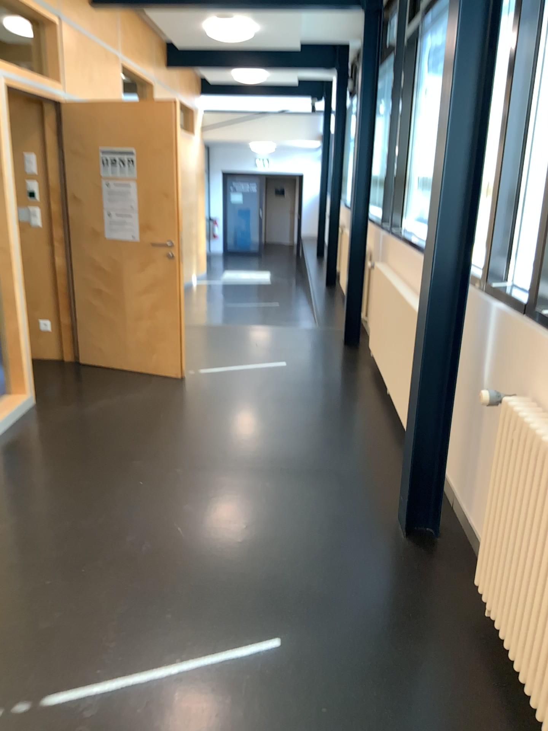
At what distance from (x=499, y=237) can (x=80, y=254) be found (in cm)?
330

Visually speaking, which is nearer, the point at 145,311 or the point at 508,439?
the point at 508,439

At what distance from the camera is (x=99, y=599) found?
2.28 metres

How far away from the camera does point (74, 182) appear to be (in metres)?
4.65

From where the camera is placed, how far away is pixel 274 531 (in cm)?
276

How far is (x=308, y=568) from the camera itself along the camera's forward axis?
251 cm

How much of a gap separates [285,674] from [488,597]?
0.73 m

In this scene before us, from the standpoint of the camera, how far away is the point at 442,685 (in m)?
1.95

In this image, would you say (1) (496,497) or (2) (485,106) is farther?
(2) (485,106)

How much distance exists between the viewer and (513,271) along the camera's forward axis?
2613 millimetres

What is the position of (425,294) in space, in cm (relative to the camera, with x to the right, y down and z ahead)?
(62, -26, 249)

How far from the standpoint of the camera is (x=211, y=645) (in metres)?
2.08

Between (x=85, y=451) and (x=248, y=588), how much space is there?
1516mm

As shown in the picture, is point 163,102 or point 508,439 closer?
point 508,439

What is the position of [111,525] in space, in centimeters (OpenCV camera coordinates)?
(-73, 76, 276)

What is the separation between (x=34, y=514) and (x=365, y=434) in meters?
1.97

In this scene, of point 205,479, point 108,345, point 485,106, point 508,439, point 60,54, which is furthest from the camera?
point 108,345

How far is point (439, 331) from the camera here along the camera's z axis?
2.50 m

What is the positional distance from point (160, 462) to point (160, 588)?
42.4 inches

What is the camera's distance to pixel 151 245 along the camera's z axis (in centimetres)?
458

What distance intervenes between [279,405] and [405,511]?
1607mm

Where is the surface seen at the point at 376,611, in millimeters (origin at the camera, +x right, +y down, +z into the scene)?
(385, 939, 2260)

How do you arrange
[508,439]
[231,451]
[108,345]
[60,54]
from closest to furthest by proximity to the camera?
[508,439] → [231,451] → [60,54] → [108,345]
